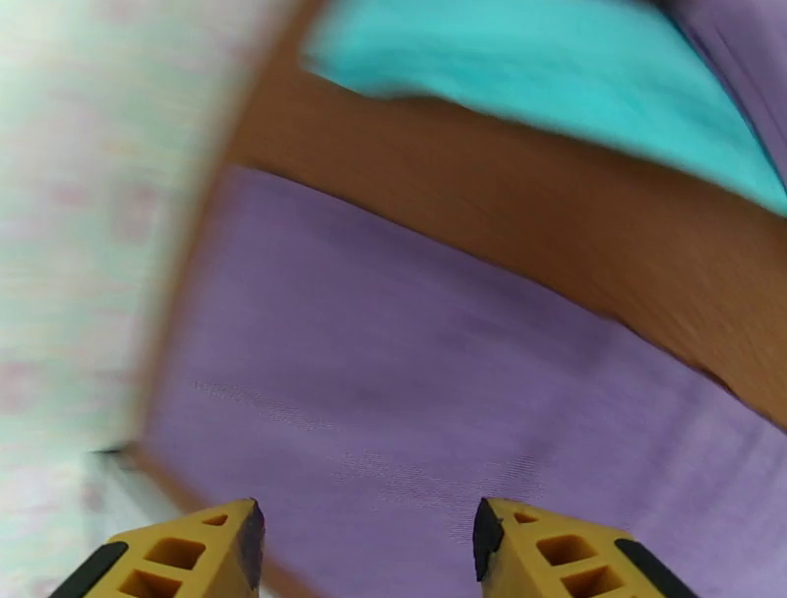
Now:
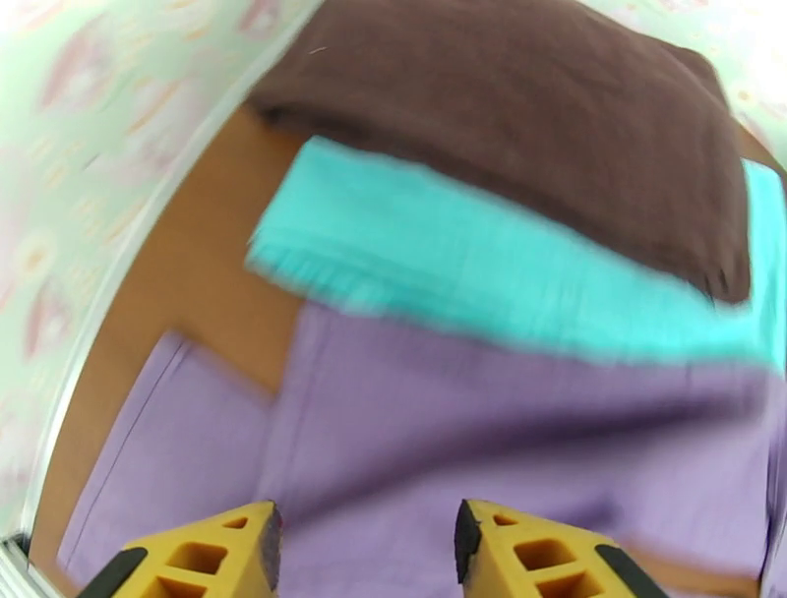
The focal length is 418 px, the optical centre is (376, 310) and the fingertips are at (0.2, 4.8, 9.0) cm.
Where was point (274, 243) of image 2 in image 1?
[361, 47]
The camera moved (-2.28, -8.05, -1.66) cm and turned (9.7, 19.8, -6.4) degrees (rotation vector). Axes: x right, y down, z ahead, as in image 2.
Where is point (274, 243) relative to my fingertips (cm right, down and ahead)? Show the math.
Match in image 1: (361, 47)
Lens distortion: too large to triangulate
Depth ≈ 21.7 cm
Right of the camera ≈ -5.4 cm
Down from the camera ≈ -3.6 cm
Offset = (right, down, depth) - fingertips = (-5.4, -3.6, 21.7) - (0.2, 4.8, 9.0) = (-5.6, -8.4, 12.7) cm
If I closed now, would that point be between the fingertips? no
